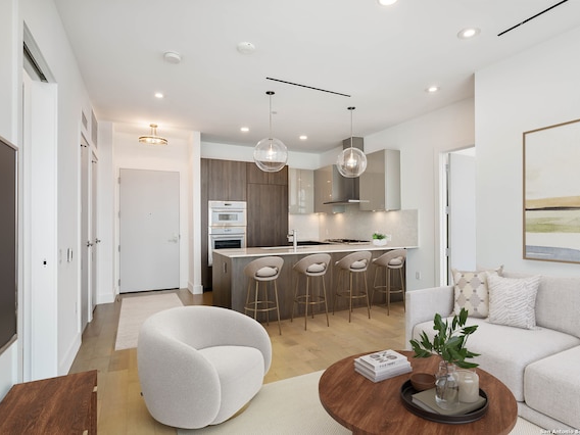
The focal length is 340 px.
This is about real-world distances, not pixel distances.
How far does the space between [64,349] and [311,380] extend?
2086mm

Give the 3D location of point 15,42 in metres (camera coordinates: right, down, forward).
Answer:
(-1.32, -0.84, 1.71)

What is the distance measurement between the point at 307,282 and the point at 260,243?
261 cm

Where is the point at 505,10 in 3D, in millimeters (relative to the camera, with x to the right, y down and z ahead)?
(1643, -1572, 2566)

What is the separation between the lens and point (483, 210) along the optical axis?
349 cm

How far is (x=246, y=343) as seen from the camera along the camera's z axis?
256cm

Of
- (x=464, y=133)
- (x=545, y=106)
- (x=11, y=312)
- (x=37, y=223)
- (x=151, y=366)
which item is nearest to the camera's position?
(x=11, y=312)

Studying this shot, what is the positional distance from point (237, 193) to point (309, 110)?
2.49 metres

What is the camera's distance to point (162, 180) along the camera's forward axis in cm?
656

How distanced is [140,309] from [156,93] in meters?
3.03

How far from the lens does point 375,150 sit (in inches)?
246

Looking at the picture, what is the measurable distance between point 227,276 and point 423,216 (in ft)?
9.98

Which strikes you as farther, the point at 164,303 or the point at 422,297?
the point at 164,303

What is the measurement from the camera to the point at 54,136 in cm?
261

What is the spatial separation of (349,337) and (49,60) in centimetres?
364

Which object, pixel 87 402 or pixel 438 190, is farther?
pixel 438 190

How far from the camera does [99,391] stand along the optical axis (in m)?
2.69

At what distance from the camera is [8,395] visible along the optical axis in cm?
148

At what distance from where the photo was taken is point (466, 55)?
10.7ft

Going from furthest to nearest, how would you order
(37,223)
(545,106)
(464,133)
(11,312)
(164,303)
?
1. (164,303)
2. (464,133)
3. (545,106)
4. (37,223)
5. (11,312)

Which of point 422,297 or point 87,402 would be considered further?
point 422,297

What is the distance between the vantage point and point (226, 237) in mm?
6595

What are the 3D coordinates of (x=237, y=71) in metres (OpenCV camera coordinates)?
(-0.55, -1.54, 3.67)
